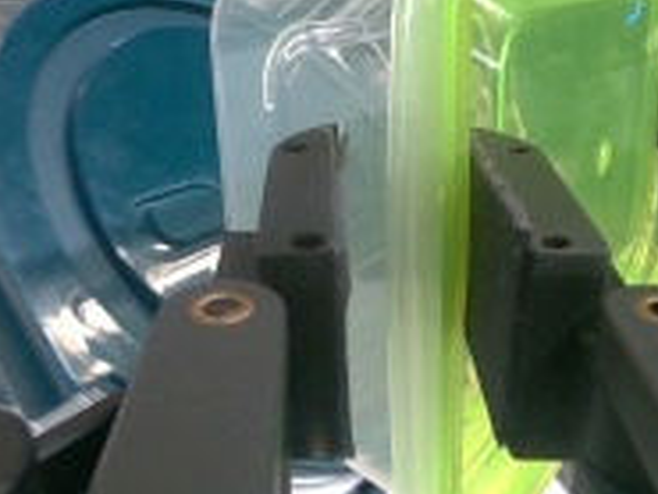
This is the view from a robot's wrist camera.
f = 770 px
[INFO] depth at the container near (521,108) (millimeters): 189
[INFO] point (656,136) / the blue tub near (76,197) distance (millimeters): 161
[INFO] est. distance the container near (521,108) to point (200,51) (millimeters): 90
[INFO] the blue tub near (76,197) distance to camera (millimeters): 169
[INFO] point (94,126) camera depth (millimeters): 178
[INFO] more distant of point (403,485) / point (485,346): point (403,485)
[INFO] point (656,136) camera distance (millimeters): 222
